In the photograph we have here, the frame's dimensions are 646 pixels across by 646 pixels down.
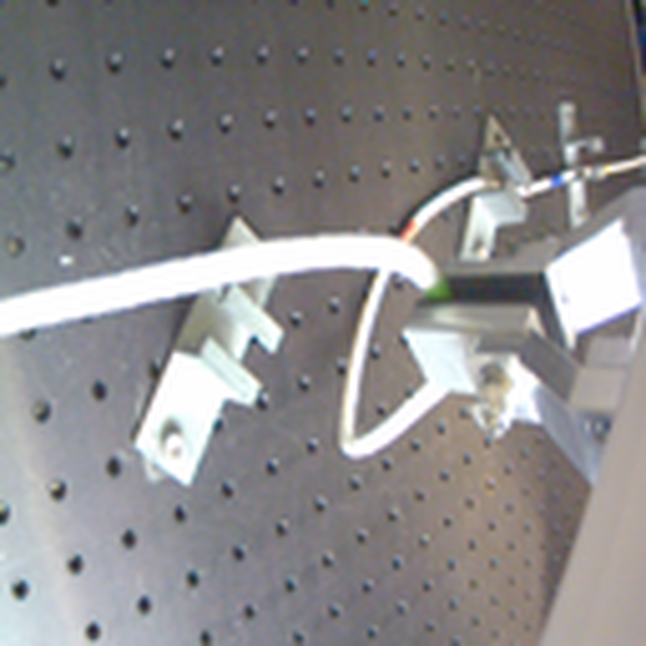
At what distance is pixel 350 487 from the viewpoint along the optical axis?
0.281 m

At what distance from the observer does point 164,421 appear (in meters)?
0.214

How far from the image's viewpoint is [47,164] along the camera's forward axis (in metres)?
0.186

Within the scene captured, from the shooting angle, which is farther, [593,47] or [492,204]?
[593,47]

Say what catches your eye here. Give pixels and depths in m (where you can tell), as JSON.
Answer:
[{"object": "cable", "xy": [128, 290]}, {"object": "fixture", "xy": [219, 370], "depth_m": 0.204}]

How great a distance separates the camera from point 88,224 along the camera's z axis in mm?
196

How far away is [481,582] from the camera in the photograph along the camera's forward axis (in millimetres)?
358

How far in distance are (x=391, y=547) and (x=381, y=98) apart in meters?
0.197

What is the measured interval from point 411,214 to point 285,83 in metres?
0.099

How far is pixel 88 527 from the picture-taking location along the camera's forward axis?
19.6cm

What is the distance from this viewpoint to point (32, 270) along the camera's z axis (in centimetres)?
18.3

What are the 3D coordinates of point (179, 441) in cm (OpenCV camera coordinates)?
(-5.8, 3.7, 21.3)

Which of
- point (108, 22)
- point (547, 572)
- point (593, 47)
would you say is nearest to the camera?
point (108, 22)

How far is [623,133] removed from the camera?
0.532m

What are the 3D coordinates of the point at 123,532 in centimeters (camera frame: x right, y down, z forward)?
(-8.2, 6.6, 20.6)

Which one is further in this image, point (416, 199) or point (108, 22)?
point (416, 199)

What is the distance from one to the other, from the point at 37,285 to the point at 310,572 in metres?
0.170

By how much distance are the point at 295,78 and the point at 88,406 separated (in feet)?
0.505
